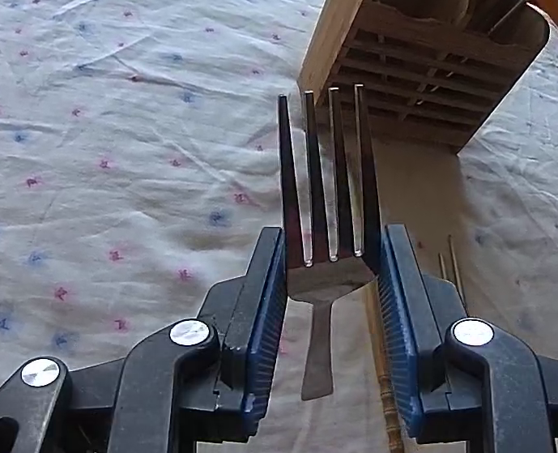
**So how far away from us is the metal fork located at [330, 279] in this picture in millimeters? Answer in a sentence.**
From the lens, the metal fork located at [330, 279] is about 122 millimetres away.

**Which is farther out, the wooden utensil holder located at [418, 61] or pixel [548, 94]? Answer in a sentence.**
Of the two, the wooden utensil holder located at [418, 61] and pixel [548, 94], the farther is pixel [548, 94].

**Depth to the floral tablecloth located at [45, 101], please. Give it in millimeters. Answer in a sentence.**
The floral tablecloth located at [45, 101] sits 303 millimetres from the camera.

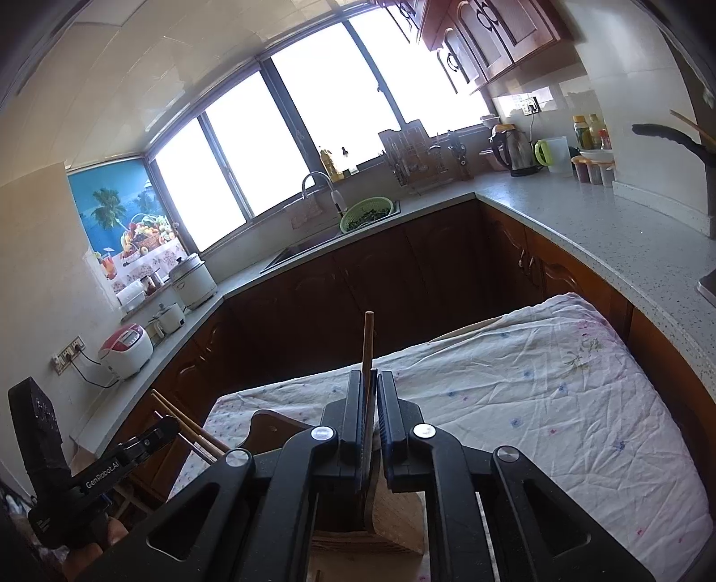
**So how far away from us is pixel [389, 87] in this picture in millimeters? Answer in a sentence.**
From the lens, pixel [389, 87] is about 1412 millimetres away.

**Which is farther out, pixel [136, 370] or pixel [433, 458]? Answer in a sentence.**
Of the two, pixel [136, 370] and pixel [433, 458], the farther is pixel [136, 370].

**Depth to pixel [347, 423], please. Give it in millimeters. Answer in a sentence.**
Pixel [347, 423] sits 83 millimetres from the camera.

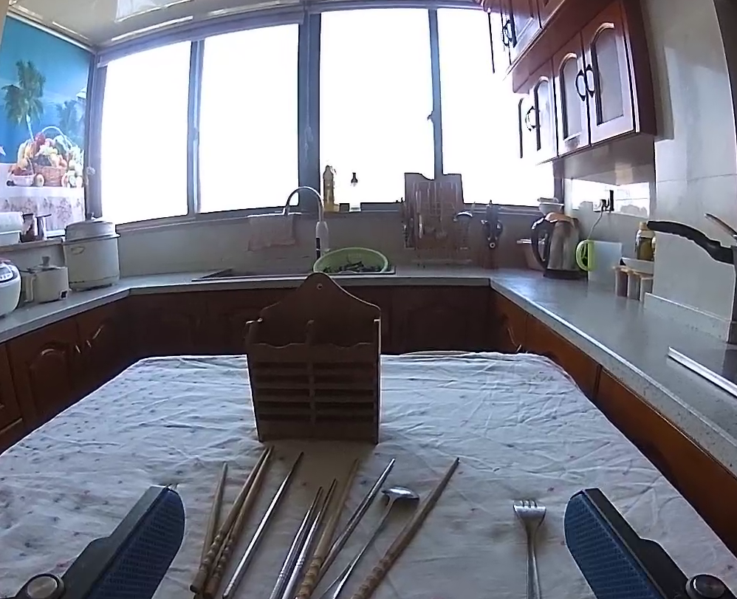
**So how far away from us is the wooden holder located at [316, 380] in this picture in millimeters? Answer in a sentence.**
From the lens, the wooden holder located at [316, 380] is about 487 millimetres away.

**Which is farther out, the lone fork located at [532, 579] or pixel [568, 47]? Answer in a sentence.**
Of the two, the lone fork located at [532, 579] and pixel [568, 47], the farther is pixel [568, 47].

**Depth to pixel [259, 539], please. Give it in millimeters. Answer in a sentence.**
Pixel [259, 539] sits 319 millimetres from the camera.

